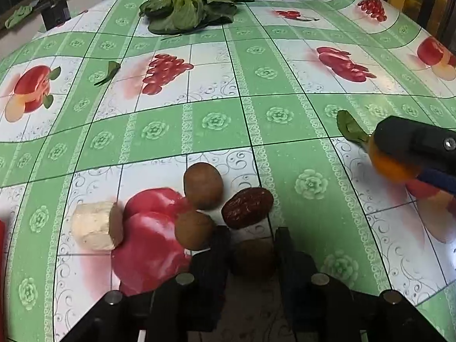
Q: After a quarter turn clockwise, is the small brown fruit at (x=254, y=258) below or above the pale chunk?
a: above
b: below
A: b
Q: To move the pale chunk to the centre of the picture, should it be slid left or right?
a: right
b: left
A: a
